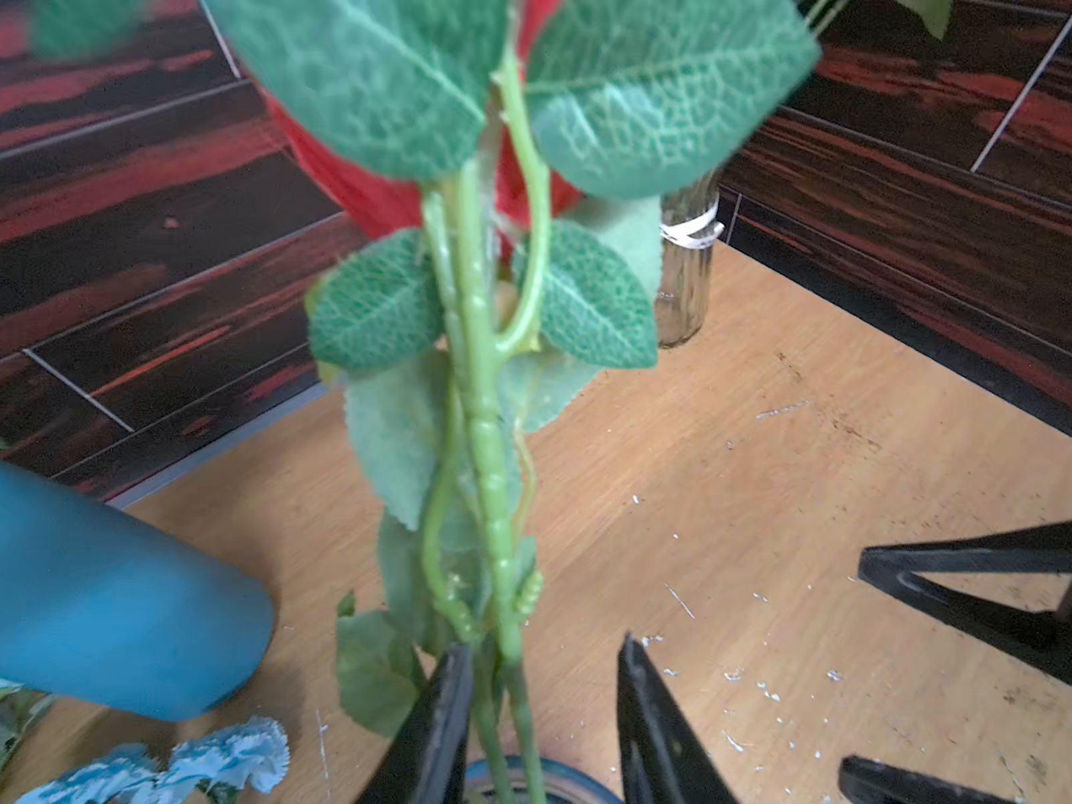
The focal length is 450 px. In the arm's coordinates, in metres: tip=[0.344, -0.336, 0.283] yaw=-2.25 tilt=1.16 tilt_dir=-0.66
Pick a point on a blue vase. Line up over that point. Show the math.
Blue vase: pixel (57, 595)
Going straight down, the gripper lands at: (537, 672)
Gap right in the picture ≈ -0.236 m
Gap up in the picture ≈ 0.052 m
Picture right, in the arm's axes = (cos(yaw), sin(yaw)) = (cos(-2.25), sin(-2.25)) = (-0.628, -0.778)
Picture up, in the arm's axes = (-sin(yaw), cos(yaw)) = (0.778, -0.628)
Move = gap right × picture right + gap up × picture up = -0.236 × (-0.628, -0.778) + 0.052 × (0.778, -0.628) = (0.189, 0.151) m
New position = tip + move = (0.344, -0.336) + (0.189, 0.151) = (0.533, -0.185) m
Distance to move = √(0.189² + 0.151²) = 0.242 m
Lined up to begin with (within 0.02 m)? 0.242 ≥ 0.02, so no
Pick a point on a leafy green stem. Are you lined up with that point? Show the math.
Leafy green stem: pixel (530, 297)
Going straight down, the gripper lands at: (537, 672)
Gap right in the picture ≈ 0.001 m
Gap up in the picture ≈ 0.042 m
Picture right, in the arm's axes = (cos(yaw), sin(yaw)) = (cos(-2.25), sin(-2.25)) = (-0.628, -0.778)
Picture up, in the arm's axes = (-sin(yaw), cos(yaw)) = (0.778, -0.628)
Move = gap right × picture right + gap up × picture up = 0.001 × (-0.628, -0.778) + 0.042 × (0.778, -0.628) = (0.032, -0.027) m
New position = tip + move = (0.344, -0.336) + (0.032, -0.027) = (0.376, -0.363) m
Distance to move = √(0.032² + (-0.027)²) = 0.042 m
Lined up (within 0.02 m)? 0.042 ≥ 0.02, so no
